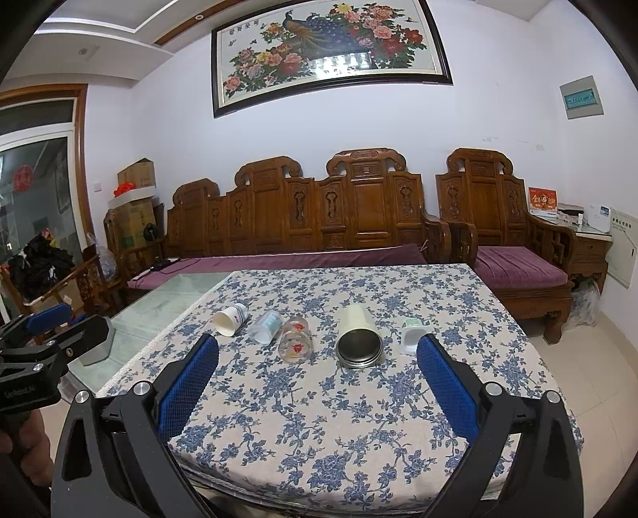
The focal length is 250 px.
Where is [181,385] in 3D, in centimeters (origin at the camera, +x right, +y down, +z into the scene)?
(-5.1, 4.3, 7.4)

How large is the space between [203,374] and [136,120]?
9.866 ft

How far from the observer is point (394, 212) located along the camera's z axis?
4.847 ft

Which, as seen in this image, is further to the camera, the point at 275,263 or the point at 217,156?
the point at 217,156

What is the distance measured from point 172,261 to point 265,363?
1736mm

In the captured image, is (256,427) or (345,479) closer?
(345,479)

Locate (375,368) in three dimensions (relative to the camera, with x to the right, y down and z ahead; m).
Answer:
(0.112, 0.193, 0.437)

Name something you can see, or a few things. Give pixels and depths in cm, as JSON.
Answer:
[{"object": "steel-lined cup", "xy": [359, 339], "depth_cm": 46.8}, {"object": "small white cup", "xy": [413, 335], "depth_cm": 45.0}]

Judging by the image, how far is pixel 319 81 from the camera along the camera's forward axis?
135.1 centimetres

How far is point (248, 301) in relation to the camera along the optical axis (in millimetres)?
775

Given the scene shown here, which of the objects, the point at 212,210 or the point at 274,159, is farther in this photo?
the point at 212,210

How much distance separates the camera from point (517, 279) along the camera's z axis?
0.836m

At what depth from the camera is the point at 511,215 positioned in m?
1.242

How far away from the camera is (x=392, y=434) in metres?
0.293

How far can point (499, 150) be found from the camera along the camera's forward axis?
1205 mm

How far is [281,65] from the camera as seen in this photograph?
4.412 ft

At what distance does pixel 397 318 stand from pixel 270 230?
1299 millimetres

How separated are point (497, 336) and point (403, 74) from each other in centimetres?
166.2
